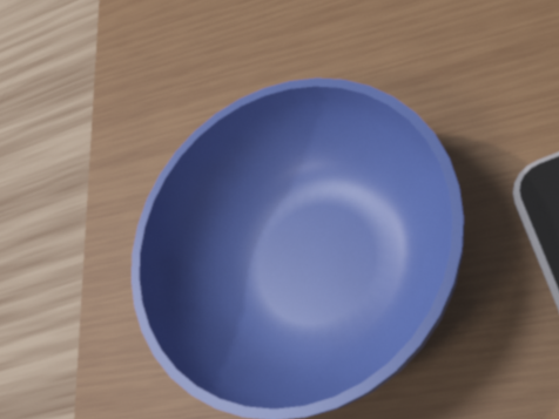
Operator: Could you figure out which of the spot at <469, 150> and the spot at <202, 71> is farther away?
Robot: The spot at <202, 71>
Operator: Could you figure out which of the bowl at pixel <297, 249> and the spot at <182, 124> is farther away?
Robot: The spot at <182, 124>
Operator: Could you figure out which of the spot at <31, 56> and the spot at <258, 244> is farther away?
Robot: The spot at <31, 56>
Operator: Estimate depth: the spot at <325, 335>. Roughly is fine.
Robot: About 24 centimetres
Operator: How far away from the viewer does the spot at <394, 409> sit? Roughly is fine.
Robot: About 22 centimetres
